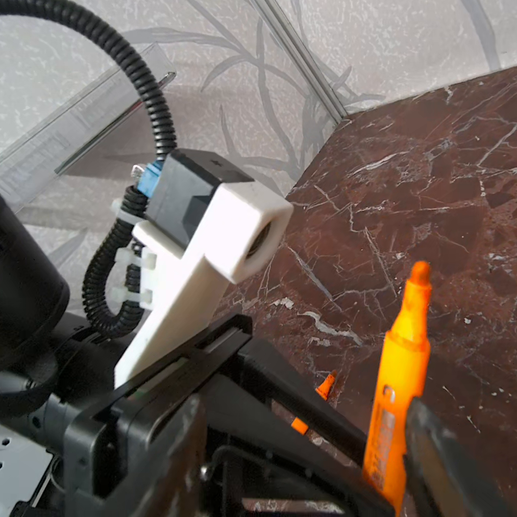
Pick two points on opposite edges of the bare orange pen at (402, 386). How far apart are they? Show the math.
Real size ≈ 1.4 cm
Edges: (377, 382), (422, 390)
Size in pixels = sqrt((422 - 377)^2 + (390 - 382)^2) = 46 px
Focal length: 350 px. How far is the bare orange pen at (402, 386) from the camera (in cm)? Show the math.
Distance = focal length * real size / size in pixels = 350 * 1.4 / 46 = 10.7 cm
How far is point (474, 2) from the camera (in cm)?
55.2
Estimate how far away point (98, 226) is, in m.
0.631
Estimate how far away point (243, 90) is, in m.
0.778
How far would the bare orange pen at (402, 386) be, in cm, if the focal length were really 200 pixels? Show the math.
Distance = focal length * real size / size in pixels = 200 * 1.4 / 46 = 6.1 cm
